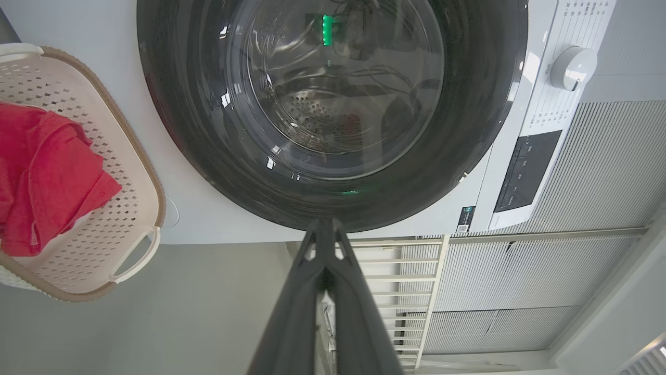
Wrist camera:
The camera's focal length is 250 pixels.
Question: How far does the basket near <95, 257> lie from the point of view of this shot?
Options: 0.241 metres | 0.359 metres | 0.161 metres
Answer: 0.359 metres

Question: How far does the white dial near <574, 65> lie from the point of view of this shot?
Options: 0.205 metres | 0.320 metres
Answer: 0.320 metres

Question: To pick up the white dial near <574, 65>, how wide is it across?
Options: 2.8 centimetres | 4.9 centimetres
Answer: 4.9 centimetres

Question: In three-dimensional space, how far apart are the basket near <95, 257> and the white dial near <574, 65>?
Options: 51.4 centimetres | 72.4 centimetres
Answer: 72.4 centimetres

